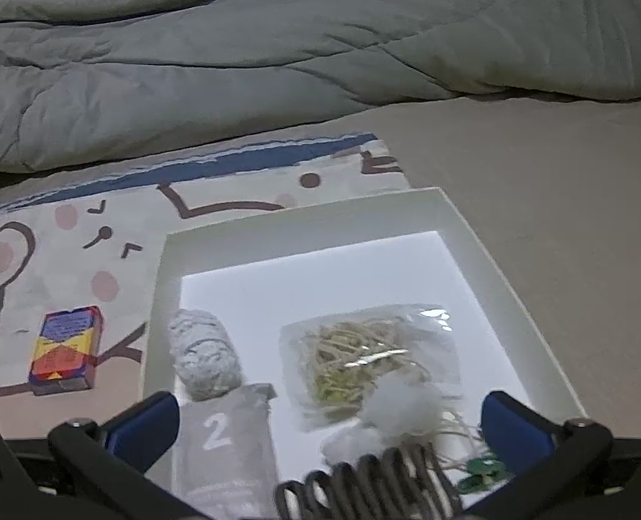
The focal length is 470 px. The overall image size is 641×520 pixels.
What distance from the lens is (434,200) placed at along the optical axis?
0.445m

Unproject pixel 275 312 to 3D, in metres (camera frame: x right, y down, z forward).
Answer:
(-0.039, 0.045, 0.400)

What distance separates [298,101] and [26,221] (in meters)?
0.436

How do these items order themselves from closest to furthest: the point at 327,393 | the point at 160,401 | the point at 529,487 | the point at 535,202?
the point at 529,487
the point at 160,401
the point at 327,393
the point at 535,202

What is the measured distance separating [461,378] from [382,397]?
90 millimetres

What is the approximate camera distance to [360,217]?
448 mm

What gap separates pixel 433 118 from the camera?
2.340 ft

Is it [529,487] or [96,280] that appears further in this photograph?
[96,280]

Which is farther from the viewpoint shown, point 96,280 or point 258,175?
point 258,175

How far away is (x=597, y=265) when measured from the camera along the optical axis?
0.434 meters

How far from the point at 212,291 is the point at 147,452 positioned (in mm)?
325

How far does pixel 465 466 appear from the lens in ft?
0.872

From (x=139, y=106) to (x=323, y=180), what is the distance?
0.337 metres

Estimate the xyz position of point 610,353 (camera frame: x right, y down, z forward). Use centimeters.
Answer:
(25.6, 8.0, 34.9)

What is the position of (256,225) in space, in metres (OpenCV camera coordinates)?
(-0.060, -0.033, 0.435)

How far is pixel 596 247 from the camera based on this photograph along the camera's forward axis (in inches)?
17.94

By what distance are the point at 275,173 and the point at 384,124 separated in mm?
236

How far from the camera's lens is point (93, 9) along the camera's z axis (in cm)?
78.6

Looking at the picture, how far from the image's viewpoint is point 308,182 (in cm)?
54.6

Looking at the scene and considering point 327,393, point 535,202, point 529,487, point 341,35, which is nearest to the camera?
point 529,487

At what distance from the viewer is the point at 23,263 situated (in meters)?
0.463

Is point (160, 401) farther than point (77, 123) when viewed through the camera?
No

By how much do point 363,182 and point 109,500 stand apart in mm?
499
